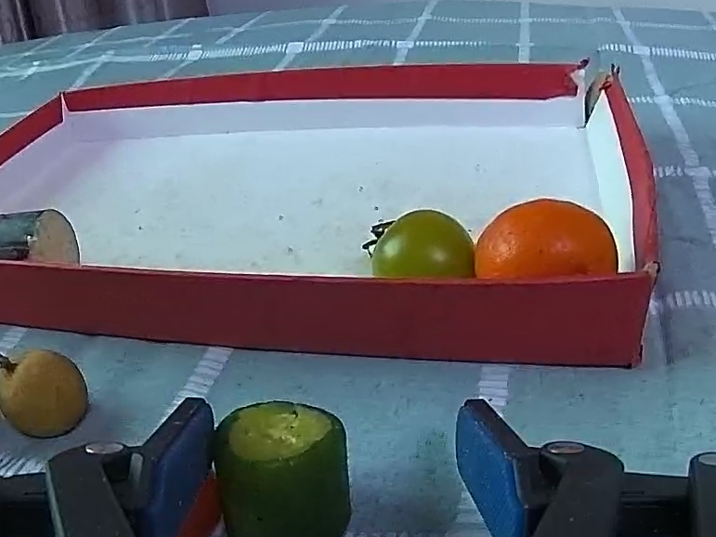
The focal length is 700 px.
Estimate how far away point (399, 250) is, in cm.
22.1
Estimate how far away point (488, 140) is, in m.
0.34
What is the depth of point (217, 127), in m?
0.39
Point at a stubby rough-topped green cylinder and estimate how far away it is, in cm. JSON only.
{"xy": [281, 497], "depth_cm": 14.5}
